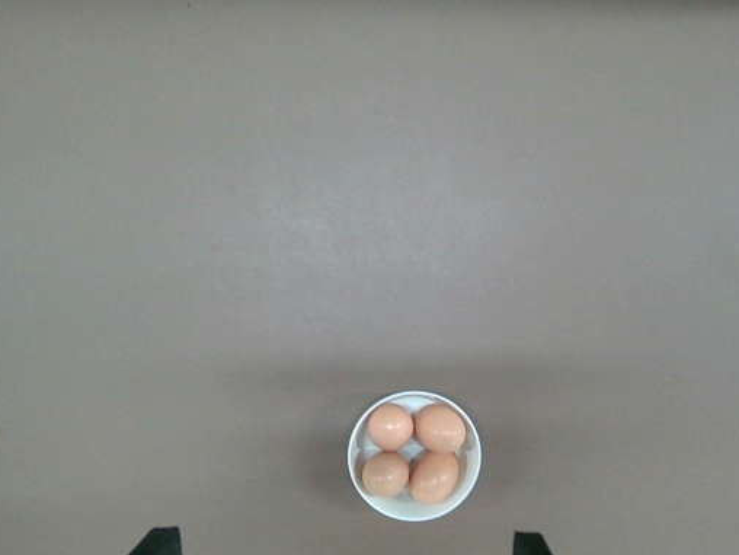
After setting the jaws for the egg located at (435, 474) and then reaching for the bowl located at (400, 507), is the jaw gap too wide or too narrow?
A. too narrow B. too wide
A
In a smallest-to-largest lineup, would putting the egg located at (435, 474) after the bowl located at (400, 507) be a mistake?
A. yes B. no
A
